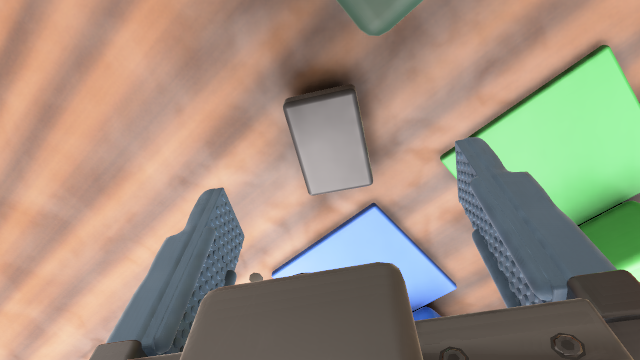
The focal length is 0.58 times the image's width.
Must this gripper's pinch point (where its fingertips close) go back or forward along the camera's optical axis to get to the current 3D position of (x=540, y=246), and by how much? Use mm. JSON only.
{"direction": "back", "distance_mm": 67}

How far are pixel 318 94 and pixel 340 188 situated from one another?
0.06 meters

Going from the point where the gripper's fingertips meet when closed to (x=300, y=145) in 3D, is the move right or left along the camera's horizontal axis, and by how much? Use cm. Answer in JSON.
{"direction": "left", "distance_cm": 2.0}

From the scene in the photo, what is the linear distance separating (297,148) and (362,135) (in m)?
0.04

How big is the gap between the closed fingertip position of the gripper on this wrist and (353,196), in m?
0.09

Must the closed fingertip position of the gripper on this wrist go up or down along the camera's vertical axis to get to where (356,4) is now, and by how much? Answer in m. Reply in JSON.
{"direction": "up", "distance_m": 0.067}

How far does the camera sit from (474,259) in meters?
0.27

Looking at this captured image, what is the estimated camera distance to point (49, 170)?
24.9cm

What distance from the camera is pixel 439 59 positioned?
201mm

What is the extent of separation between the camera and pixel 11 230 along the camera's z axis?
0.28 metres

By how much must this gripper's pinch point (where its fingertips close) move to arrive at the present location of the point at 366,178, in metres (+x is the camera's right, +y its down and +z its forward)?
(0.018, -0.006, 0.059)

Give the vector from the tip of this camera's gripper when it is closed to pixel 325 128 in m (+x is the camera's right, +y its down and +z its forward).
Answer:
(-0.006, -0.033, 0.044)

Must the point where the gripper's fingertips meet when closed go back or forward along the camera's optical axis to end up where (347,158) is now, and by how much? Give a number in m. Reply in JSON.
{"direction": "forward", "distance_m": 0.053}

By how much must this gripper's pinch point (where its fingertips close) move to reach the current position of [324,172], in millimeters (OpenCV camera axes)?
(-6, -10, 58)

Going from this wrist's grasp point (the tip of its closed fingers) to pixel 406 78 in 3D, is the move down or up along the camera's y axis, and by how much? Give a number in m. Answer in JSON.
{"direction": "up", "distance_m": 0.061}

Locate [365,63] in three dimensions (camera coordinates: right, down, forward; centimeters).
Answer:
(2.5, -6.4, 20.4)

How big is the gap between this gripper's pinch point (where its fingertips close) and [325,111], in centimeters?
5.7

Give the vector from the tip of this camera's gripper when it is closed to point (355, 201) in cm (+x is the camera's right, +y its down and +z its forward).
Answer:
(1.5, 0.9, 9.3)

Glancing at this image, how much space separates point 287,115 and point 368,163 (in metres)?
0.05

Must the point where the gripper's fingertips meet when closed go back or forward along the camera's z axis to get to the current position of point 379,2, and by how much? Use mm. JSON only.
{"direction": "back", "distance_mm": 28}
